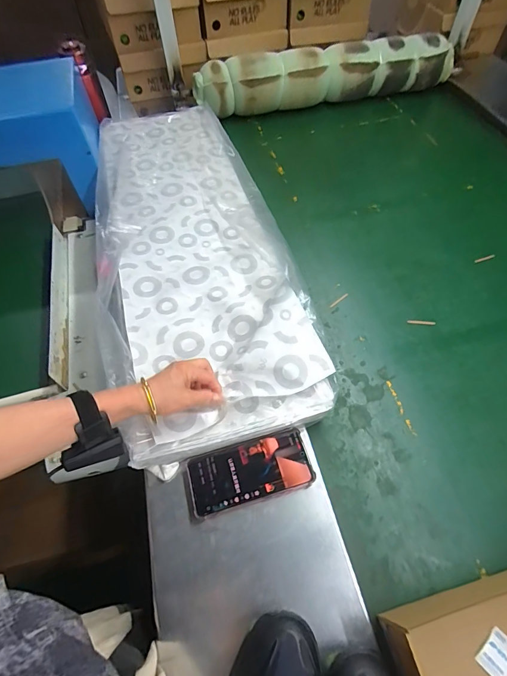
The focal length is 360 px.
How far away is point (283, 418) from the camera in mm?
504

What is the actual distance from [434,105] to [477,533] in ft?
3.925

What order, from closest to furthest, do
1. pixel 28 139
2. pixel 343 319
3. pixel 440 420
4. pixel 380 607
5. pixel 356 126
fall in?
pixel 380 607
pixel 440 420
pixel 343 319
pixel 28 139
pixel 356 126

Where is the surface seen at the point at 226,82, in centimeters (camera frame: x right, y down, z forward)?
(-7.5, -71.3, 100.0)

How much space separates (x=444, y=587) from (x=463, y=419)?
229mm

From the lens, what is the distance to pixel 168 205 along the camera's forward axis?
2.463ft

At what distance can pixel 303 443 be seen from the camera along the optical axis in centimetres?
51.5

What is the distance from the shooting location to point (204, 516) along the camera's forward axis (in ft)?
1.550

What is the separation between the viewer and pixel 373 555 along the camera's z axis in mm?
467

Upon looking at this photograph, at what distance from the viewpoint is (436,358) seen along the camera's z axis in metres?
0.617

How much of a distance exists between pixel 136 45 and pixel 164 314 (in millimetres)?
904

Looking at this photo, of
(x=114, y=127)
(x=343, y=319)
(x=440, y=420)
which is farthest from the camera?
(x=114, y=127)

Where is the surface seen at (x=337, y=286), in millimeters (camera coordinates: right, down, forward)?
(167, -104, 718)

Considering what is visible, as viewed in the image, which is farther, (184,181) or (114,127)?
(114,127)

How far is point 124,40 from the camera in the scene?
1.007m

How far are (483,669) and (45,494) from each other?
2.941ft

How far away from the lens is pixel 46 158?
0.795m

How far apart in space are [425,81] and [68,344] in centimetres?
128.0

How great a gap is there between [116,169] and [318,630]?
3.040 feet

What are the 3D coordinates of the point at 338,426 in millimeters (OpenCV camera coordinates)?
(132, 138, 561)

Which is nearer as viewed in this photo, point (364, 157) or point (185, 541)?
point (185, 541)

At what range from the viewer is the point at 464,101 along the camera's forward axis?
1.097 metres

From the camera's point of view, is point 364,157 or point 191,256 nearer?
point 191,256
